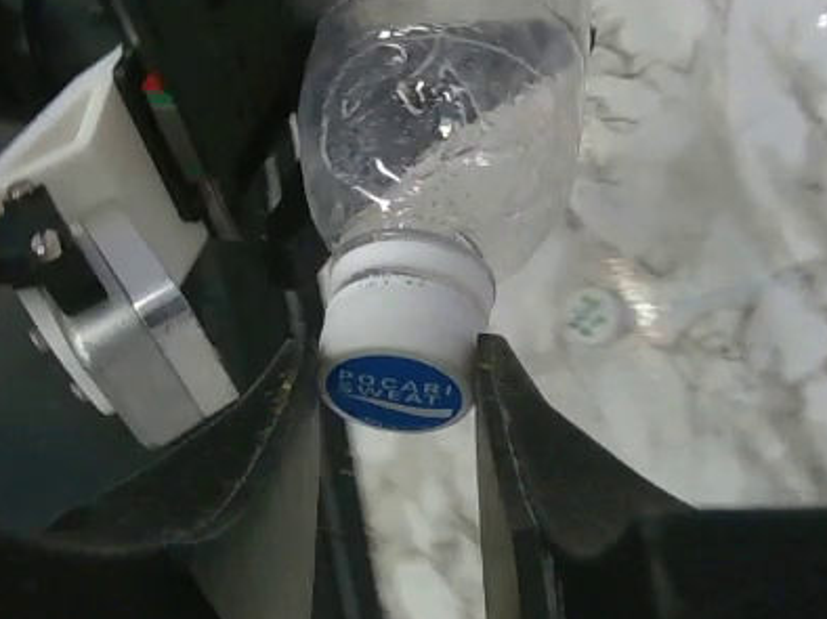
### For someone facing the camera, would it be right to tell them the white cap at pixel column 601, row 311 is on their left compared to the blue cap at pixel column 399, row 391?
A. no
B. yes
B

### After rotating the photo 90 degrees counterclockwise, is the blue cap at pixel column 399, row 391 higher or lower than the white cap at pixel column 601, row 311?
A. lower
B. higher
A

### In a nearest-first ordering of the white cap at pixel column 601, row 311 and the blue cap at pixel column 399, row 391 by distance from the camera, would placing the blue cap at pixel column 399, row 391 first be wrong or correct?
A. correct
B. wrong
A

